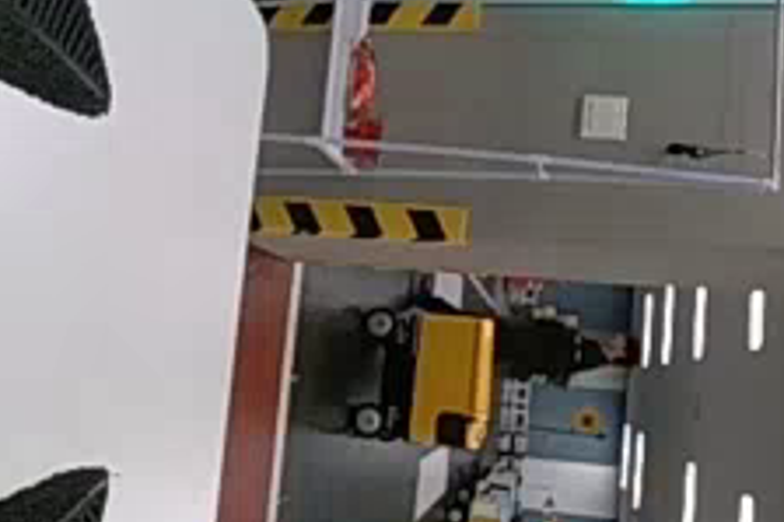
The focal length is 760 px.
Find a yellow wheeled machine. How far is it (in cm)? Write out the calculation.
Pixel: (435, 408)
Opposite edges: (418, 440), (433, 318)
Apparent span = sqrt((433 - 418)^2 + (440 - 318)^2) = 123 px
Actual span: about 67.7 cm
Depth = focal length * actual span / apparent span = 760 * 67.7 / 123 = 418.3 cm
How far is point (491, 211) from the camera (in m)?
2.172
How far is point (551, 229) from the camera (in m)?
2.133
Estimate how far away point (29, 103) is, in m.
0.378
